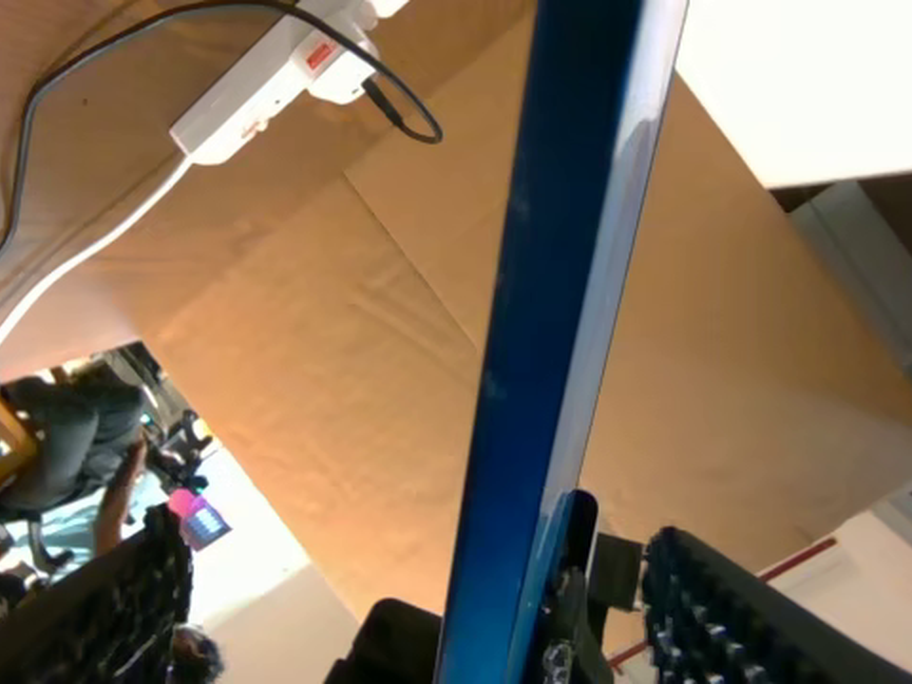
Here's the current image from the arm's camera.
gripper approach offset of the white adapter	14.3in
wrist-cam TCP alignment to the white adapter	Left by 3.2in, up by 2.4in
